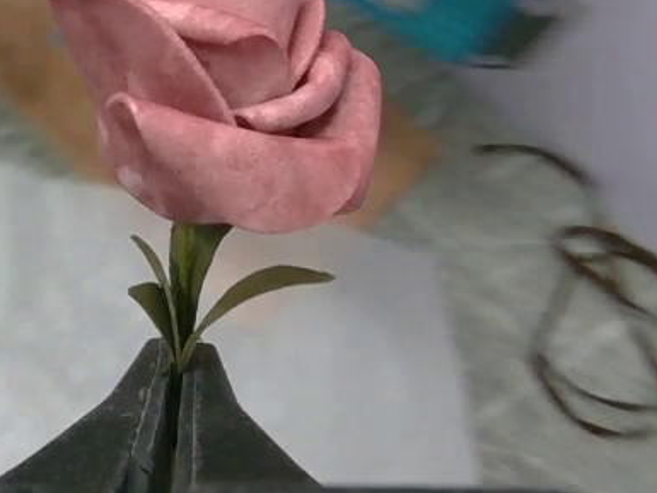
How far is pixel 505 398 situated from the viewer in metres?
0.551

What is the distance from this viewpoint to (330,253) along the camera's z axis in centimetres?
54.0

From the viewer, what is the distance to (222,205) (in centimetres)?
10.2

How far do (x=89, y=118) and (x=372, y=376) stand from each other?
273 millimetres

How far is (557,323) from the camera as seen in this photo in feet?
1.927

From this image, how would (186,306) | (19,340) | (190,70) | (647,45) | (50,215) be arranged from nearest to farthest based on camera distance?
1. (190,70)
2. (186,306)
3. (19,340)
4. (50,215)
5. (647,45)

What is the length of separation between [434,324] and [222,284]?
0.158 meters

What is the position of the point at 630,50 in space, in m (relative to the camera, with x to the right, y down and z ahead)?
(0.203, -0.135, 0.549)

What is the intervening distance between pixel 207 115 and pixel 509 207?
21.09 inches

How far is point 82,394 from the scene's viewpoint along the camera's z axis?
1.501ft

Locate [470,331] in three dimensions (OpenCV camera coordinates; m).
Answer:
(0.100, 0.062, 0.562)

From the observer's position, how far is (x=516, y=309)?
1.906 ft

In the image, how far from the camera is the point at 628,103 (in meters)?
0.576

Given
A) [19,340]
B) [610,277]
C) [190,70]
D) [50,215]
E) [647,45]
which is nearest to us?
[190,70]

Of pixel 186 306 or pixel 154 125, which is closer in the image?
pixel 154 125

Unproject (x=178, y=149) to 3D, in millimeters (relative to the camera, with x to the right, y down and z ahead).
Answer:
(-20, -13, 98)

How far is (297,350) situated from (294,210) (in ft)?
1.356

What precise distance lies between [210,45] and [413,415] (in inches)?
17.84

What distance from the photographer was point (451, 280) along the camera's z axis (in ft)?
1.882

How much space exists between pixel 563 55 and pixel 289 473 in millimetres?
554

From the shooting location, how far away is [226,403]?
10.5 centimetres

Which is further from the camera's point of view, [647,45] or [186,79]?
[647,45]

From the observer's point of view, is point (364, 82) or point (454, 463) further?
point (454, 463)
